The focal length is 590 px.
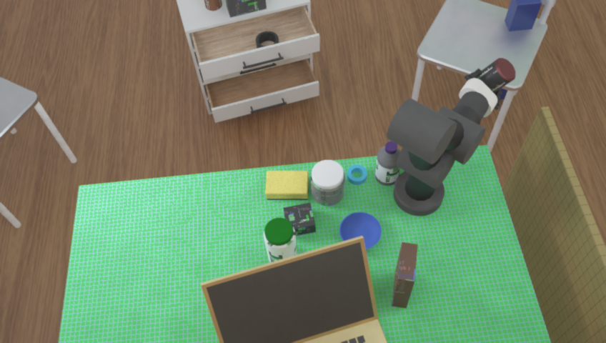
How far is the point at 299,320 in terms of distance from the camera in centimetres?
129.8

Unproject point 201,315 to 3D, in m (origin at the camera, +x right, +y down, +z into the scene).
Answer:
(-0.238, 0.337, 1.378)

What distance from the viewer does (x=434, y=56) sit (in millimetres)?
2404

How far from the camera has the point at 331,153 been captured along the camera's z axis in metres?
2.723

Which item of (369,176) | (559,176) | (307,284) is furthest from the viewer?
(369,176)

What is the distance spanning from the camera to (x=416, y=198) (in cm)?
147.0

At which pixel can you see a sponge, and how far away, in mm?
(286, 185), 1520 mm

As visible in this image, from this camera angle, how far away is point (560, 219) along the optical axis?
1449mm

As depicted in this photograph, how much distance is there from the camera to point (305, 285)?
1.269 m

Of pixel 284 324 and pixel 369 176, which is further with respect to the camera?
pixel 369 176

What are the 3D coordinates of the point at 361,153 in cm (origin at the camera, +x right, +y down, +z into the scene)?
(27.2, -8.4, 271.6)

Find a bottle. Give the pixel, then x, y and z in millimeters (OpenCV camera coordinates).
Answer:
(387, 164), at (211, -17, 1465)

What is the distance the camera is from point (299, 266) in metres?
1.249

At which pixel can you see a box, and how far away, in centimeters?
[301, 218], 145.9 centimeters

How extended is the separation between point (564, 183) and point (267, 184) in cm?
72.6

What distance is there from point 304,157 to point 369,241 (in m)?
1.292

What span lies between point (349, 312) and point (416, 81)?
146.9 centimetres

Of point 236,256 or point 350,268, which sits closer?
point 350,268

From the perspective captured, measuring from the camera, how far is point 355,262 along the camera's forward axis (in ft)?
4.185

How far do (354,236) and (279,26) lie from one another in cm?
136.8
